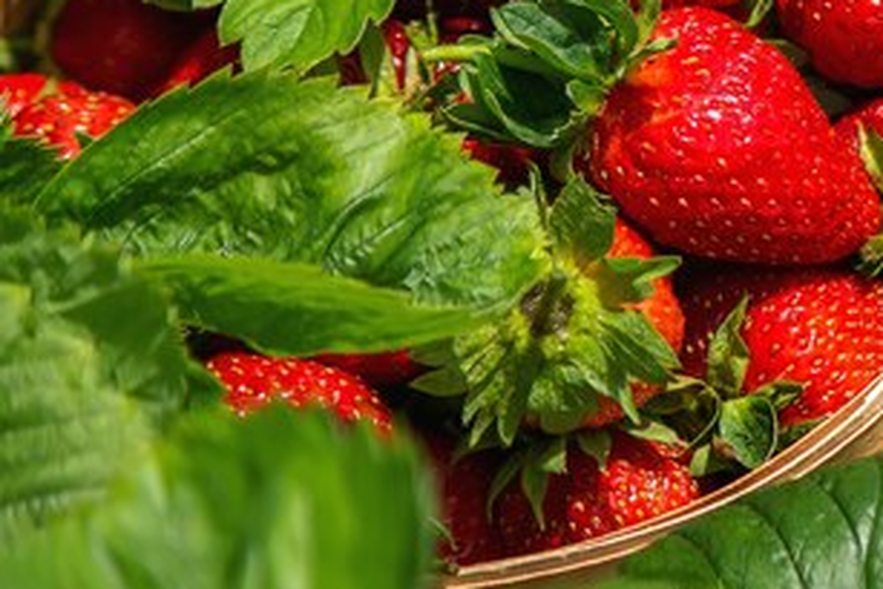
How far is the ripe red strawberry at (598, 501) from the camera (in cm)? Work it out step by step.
Endpoints: (495, 528), (684, 459)
Actual size ≈ 2.7 cm
Size in the image = sqrt((684 - 495)^2 + (528 - 459)^2) = 201 px
Focal length ≈ 4040 px
Depth = focal length * actual size / size in the image = 4040 * 2.7 / 201 = 54.3 cm
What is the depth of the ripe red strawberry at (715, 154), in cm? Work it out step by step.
Endpoints: (617, 83), (866, 242)
Actual size ≈ 3.9 cm
Size in the image = sqrt((866 - 617)^2 + (242 - 83)^2) = 295 px
Depth = focal length * actual size / size in the image = 4040 * 3.9 / 295 = 53.4 cm
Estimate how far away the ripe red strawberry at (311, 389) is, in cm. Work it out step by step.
Endpoints: (213, 377), (383, 401)
Actual size ≈ 2.2 cm
Size in the image = sqrt((383 - 213)^2 + (401 - 377)^2) = 172 px
Depth = focal length * actual size / size in the image = 4040 * 2.2 / 172 = 51.7 cm
